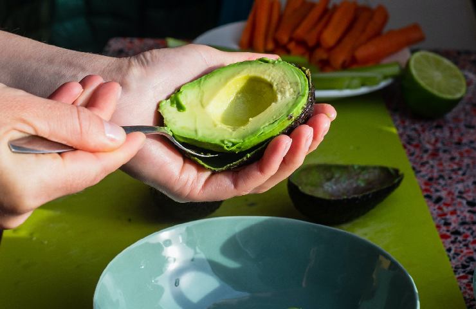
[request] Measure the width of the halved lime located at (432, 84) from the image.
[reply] 2.4 in
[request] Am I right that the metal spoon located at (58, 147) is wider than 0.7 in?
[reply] yes
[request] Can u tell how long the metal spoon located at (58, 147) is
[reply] 5.1 in
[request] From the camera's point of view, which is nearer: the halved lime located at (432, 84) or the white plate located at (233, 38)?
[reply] the halved lime
